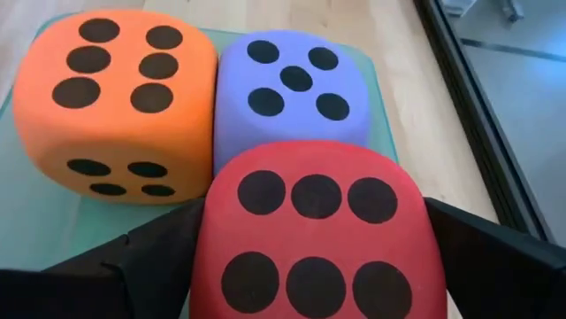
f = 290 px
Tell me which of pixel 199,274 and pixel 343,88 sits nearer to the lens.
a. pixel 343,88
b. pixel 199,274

b

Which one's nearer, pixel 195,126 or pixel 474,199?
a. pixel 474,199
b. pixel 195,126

b

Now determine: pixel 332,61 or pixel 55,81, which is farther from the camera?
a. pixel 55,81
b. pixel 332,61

b

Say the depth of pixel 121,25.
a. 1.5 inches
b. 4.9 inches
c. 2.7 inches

b

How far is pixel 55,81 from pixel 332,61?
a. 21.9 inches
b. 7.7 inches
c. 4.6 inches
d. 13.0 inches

c

